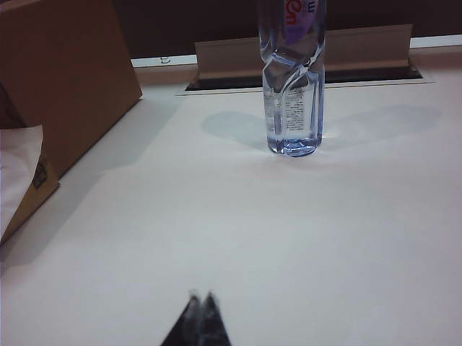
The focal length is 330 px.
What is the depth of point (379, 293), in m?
0.221
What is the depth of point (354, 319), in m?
0.209
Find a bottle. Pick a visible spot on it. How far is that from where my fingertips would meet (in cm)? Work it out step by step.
Where the fingertips would meet: at (204, 299), depth ≈ 9.6 cm
Bottle: at (294, 80), depth ≈ 31.8 cm
Ahead = object depth − fingertip depth = 31.8 − 9.6 = 22.2 cm
Right of the fingertips ≈ 6.6 cm
Down from the fingertips ≈ -12.6 cm
Total distance = √(ahead² + right² + down²) = √(22.2² + 6.6² + (-12.6)²) = 26.4 cm
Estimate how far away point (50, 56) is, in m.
0.366
